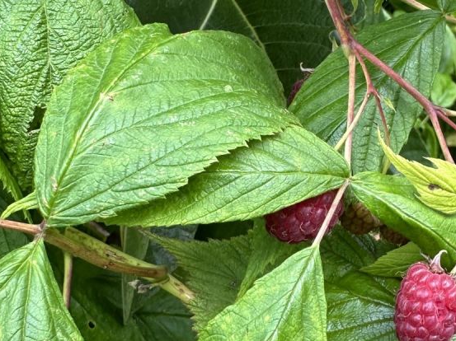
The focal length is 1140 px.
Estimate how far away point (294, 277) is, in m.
0.266
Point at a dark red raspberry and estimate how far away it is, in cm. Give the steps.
Position in the image: (303, 218)
Opposite edges: (268, 231), (340, 203)
Span in the image = √((340 - 268)² + (231 - 203)²) = 77 px
Physical span ≈ 1.9 cm
Distance from the camera = focal length · physical span / span in the image = 1140 · 1.9 / 77 = 28.1 cm
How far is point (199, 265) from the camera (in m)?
0.337
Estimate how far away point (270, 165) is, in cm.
27.2
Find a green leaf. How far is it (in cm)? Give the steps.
Position in the image: (153, 136)
Opposite edges: (35, 180), (265, 57)
Span in the image = √((265 - 35)² + (180 - 57)²) = 261 px
Physical span ≈ 6.2 cm
Distance from the camera = focal length · physical span / span in the image = 1140 · 6.2 / 261 = 27.1 cm
